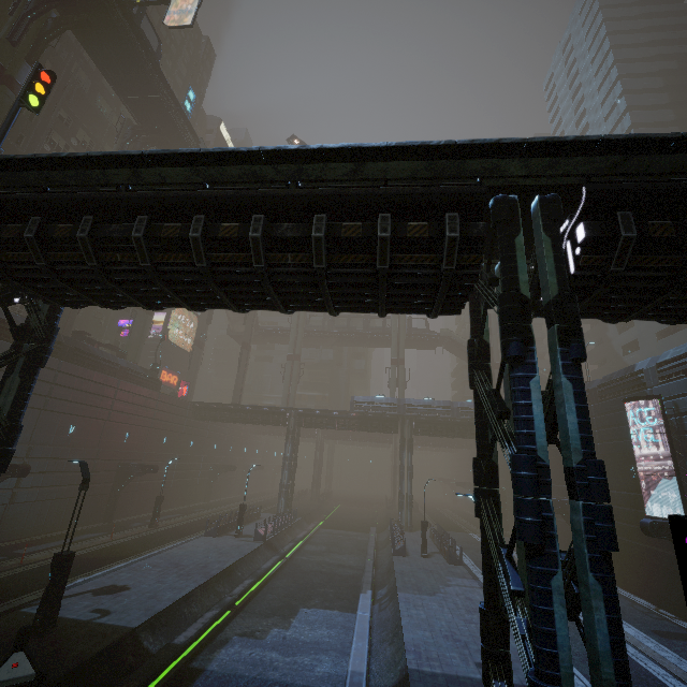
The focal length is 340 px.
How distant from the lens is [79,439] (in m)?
27.2

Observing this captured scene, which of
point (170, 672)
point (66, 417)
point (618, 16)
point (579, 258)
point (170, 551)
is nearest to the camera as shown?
point (579, 258)

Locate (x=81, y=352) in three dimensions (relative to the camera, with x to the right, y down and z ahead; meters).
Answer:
(-21.05, 0.73, 27.55)

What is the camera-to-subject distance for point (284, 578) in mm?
22719

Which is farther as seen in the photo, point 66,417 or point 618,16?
point 618,16

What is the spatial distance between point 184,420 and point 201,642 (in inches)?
1194

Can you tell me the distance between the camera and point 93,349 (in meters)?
29.1

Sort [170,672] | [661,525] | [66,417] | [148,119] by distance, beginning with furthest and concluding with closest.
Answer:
[148,119] → [66,417] → [661,525] → [170,672]

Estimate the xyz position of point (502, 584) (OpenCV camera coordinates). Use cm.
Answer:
(289, 438, 624)

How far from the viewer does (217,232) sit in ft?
24.4

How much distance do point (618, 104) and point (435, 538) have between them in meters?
59.3

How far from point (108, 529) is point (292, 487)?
18932 mm

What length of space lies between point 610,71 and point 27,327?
237 ft

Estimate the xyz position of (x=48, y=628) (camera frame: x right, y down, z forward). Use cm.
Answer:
(-1012, 979, 1180)

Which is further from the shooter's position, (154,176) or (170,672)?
(170,672)

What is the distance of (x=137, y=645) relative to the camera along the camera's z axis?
12578 millimetres

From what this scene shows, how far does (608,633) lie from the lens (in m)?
4.82

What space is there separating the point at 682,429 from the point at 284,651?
875 inches

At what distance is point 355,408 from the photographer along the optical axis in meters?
40.4

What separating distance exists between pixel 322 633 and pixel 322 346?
52.7 meters

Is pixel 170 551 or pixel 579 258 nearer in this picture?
pixel 579 258

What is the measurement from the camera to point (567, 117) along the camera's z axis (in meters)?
59.8

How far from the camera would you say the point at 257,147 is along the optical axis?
678 cm
